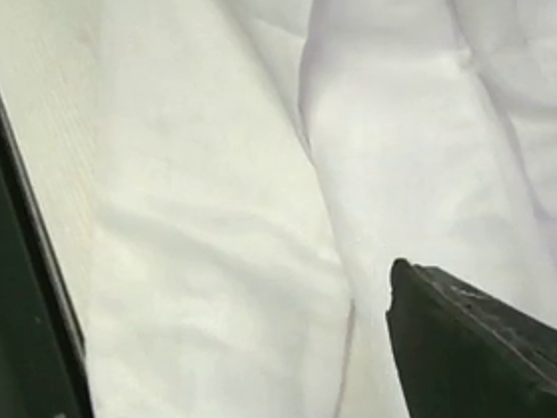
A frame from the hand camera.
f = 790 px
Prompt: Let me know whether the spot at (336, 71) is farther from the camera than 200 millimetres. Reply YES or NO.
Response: YES.

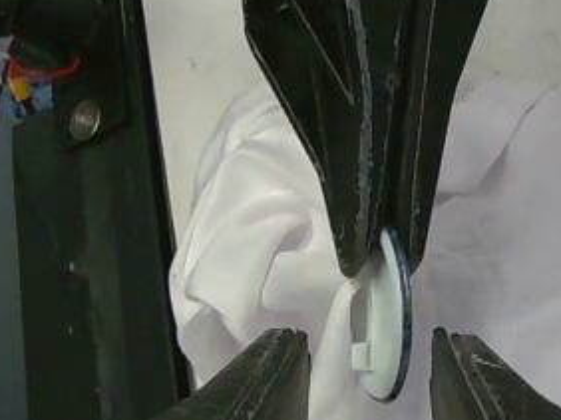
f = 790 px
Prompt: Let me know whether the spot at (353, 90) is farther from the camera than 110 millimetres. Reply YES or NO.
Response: YES.

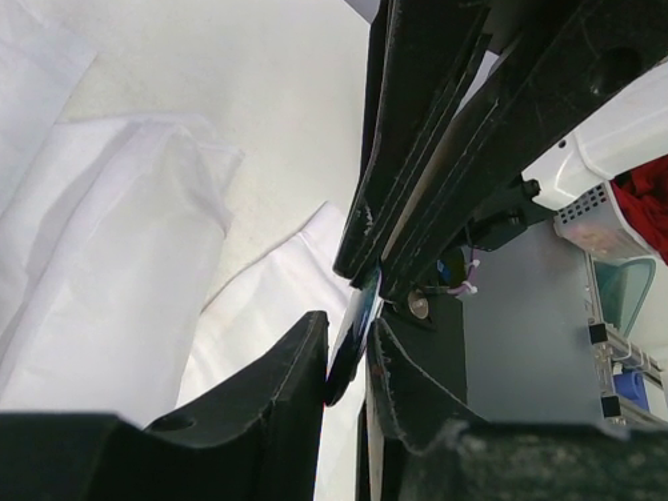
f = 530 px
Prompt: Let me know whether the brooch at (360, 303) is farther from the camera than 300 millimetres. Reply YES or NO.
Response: NO.

